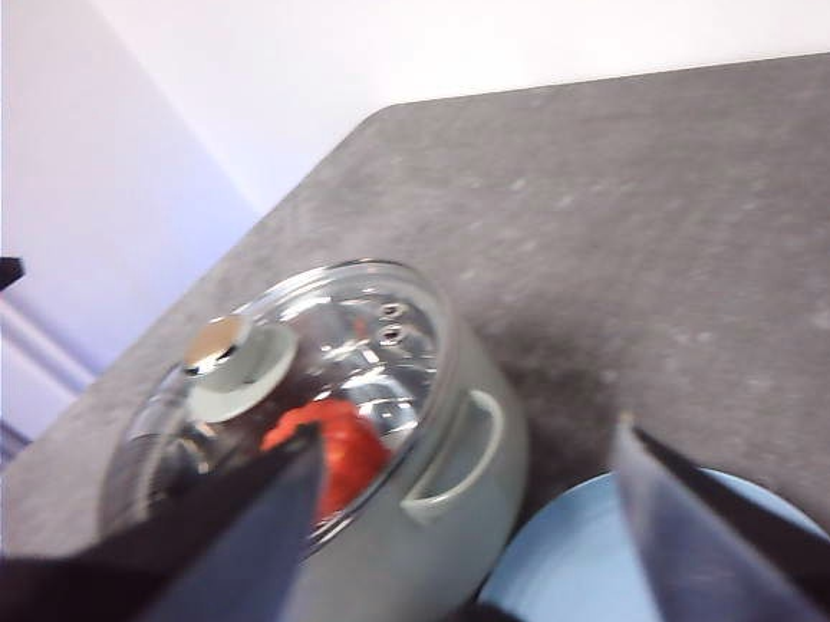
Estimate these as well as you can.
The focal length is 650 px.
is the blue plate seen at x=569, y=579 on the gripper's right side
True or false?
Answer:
True.
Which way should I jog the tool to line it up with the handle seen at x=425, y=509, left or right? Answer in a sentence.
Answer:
To line up with the handle seen at x=425, y=509, the gripper must shift left.
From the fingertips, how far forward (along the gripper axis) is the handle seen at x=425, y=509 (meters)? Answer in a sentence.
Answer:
The along-axis distance from the fingertips to the handle seen at x=425, y=509 works out to 0.143 m.
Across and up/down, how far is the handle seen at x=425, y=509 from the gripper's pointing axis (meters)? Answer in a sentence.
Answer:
The alignment correction needed for the handle seen at x=425, y=509 in the gripper frame is 0.021 m left and 0.130 m down.
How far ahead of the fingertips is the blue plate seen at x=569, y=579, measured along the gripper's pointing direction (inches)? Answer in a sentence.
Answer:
Depth-wise, along the approach, the blue plate seen at x=569, y=579 lies in front of the fingers by 7.1 in.
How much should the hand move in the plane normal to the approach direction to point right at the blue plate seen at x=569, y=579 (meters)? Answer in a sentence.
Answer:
The alignment correction needed for the blue plate seen at x=569, y=579 in the tool frame is 0.058 m right and 0.209 m down.
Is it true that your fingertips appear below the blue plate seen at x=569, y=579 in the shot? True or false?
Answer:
False.
